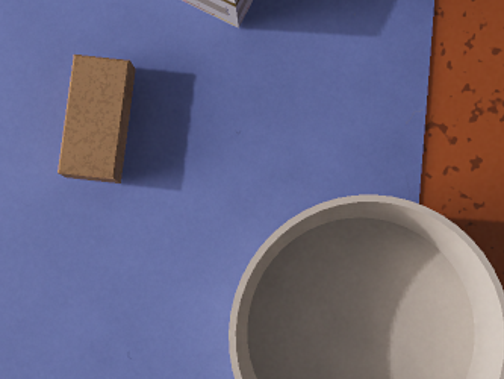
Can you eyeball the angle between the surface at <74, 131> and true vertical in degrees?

90

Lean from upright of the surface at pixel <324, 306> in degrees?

90

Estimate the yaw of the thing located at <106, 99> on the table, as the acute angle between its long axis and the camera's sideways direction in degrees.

84

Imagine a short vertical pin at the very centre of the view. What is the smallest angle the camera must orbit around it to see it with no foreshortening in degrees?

84

